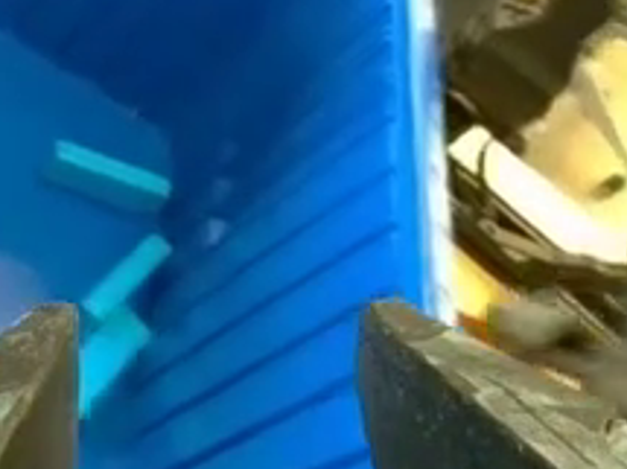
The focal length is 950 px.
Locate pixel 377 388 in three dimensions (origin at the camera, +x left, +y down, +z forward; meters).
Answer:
(-0.006, 0.016, 0.104)

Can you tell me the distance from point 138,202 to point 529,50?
0.360 meters

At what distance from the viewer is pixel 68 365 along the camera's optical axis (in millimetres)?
90

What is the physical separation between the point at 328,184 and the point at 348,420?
0.101m

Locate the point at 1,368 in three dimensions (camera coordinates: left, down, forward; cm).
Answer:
(2.8, 1.2, 8.3)

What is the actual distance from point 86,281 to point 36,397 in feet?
1.061

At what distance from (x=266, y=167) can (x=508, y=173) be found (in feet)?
1.368

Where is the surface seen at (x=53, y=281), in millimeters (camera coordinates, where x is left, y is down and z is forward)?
(107, 20, 381)

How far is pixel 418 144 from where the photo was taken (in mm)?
321

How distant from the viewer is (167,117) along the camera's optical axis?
46.5 centimetres

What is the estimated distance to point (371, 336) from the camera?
0.105m

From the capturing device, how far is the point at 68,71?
44.3 centimetres

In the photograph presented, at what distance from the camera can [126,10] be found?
1.402ft

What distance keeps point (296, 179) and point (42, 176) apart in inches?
4.55

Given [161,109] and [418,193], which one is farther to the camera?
[161,109]

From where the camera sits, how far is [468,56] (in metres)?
0.701

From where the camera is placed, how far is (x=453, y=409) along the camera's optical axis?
3.36 inches

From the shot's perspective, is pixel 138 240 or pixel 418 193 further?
pixel 138 240

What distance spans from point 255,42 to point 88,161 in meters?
0.096

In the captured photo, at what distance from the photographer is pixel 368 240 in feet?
1.018
